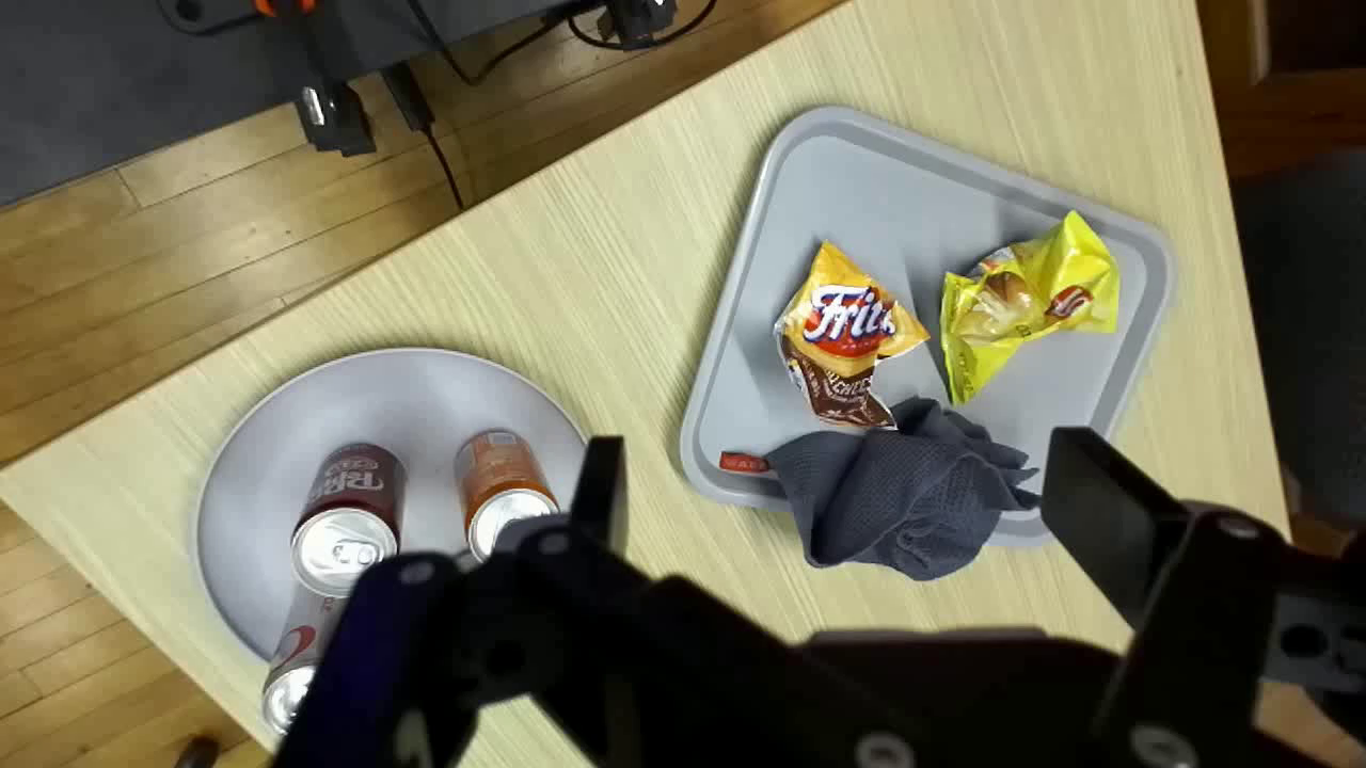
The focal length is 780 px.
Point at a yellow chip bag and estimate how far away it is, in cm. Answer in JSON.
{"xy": [1041, 289], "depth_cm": 60.7}
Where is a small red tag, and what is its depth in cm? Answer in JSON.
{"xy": [737, 462], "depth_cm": 62.1}
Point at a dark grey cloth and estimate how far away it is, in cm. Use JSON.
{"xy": [903, 494], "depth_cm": 59.9}
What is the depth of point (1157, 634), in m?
0.089
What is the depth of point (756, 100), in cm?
53.9
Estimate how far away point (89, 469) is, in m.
0.482
